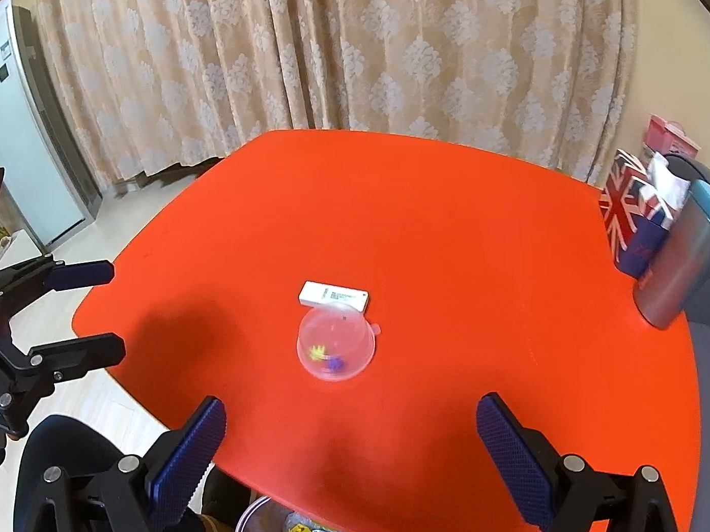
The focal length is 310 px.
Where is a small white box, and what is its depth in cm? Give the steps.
Location: (333, 294)
Edge pixels: (300, 292), (367, 303)
Size in the image = sqrt((367 - 300)^2 + (303 - 292)^2) = 68 px
Physical size ≈ 5.9 cm
Depth = focal length * physical size / size in the image = 310 * 5.9 / 68 = 26.9 cm
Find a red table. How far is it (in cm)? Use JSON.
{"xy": [451, 227], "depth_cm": 31.8}
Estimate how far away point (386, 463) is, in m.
0.188
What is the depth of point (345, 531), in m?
0.162
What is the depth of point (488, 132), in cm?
96.2
